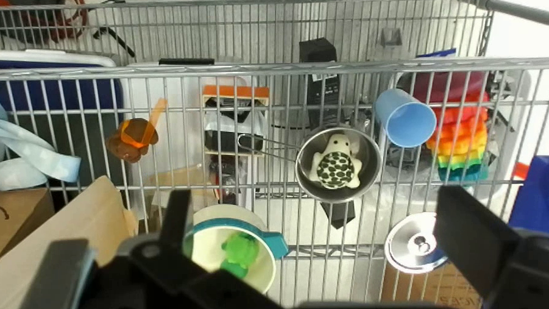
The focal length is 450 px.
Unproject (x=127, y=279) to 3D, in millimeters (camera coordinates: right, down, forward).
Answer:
(-37, 31, 109)

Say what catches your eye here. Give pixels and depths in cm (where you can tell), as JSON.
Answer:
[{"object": "thin looped wire handle", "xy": [266, 147]}, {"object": "small cream-white plush turtle", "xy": [336, 169], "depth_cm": 55.6}, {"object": "small round silvery metal pot", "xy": [368, 166], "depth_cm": 56.6}]

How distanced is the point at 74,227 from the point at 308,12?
87.4 cm

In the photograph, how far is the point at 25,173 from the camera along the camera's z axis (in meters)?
0.518

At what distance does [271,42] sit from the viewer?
1.193 meters

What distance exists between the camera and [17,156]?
0.530m

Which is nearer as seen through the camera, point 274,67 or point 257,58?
point 274,67

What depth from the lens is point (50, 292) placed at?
0.094 metres

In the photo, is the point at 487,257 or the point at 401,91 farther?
the point at 401,91

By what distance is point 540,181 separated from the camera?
52.5 cm

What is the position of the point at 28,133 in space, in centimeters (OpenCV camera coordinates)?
(-28.4, -2.4, 49.3)

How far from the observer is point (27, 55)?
0.897 m

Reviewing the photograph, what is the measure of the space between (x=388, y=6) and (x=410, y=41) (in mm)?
114

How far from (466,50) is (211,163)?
2.433 feet

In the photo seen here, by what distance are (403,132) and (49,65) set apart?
730 millimetres

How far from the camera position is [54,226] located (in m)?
0.454

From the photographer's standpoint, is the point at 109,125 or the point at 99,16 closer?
the point at 109,125

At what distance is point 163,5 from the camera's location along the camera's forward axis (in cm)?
112.4
